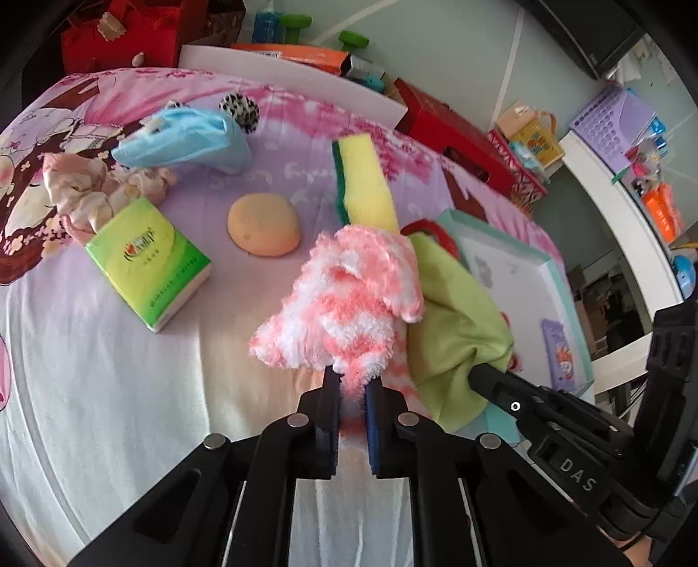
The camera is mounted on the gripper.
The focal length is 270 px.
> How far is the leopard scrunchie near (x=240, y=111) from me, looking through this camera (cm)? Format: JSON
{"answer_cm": 15.8}
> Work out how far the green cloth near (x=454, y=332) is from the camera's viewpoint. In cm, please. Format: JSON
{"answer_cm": 14.4}
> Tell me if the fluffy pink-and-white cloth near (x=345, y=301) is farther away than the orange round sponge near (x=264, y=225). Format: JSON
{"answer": false}
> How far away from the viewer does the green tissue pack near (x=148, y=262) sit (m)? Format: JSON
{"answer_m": 0.104}
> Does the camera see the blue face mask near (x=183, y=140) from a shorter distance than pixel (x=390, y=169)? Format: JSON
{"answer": true}
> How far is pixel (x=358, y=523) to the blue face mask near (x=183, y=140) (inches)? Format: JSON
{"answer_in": 9.6}
